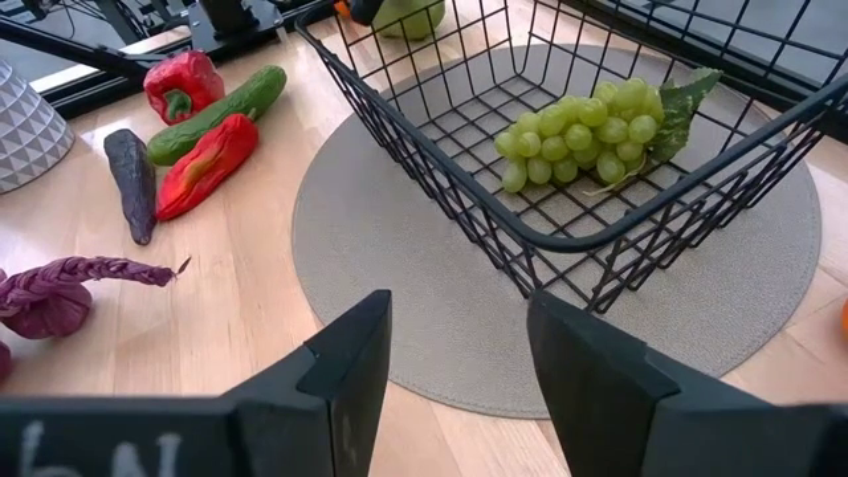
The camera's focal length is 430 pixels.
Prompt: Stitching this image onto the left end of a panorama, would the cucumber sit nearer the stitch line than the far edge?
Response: no

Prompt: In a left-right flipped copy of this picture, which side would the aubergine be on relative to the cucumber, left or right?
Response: right

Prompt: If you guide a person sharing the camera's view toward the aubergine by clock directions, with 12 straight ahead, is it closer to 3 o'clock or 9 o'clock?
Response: 9 o'clock

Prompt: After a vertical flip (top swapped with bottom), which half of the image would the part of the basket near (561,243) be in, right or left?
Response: right

